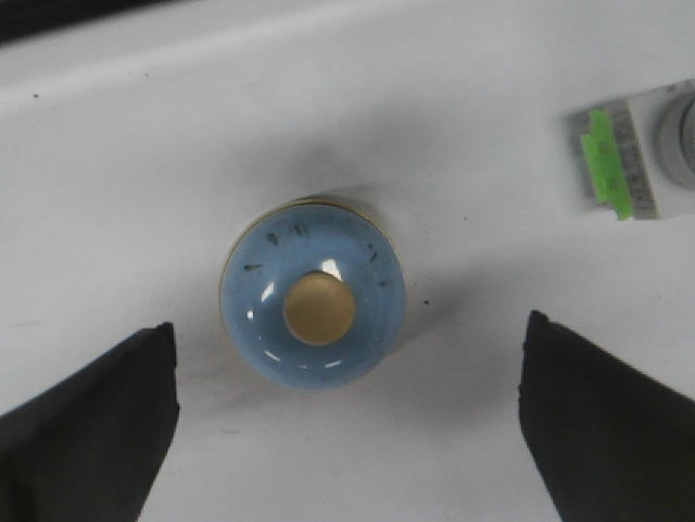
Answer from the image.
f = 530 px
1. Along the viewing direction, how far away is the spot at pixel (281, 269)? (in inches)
roughly 6.1 in
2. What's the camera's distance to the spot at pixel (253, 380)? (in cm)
roughly 19.1 cm
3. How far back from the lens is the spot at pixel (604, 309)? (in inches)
roughly 7.9 in
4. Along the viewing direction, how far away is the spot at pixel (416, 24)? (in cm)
roughly 19.5 cm
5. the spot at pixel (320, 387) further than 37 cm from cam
nope
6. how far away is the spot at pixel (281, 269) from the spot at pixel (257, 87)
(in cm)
roughly 7.3 cm
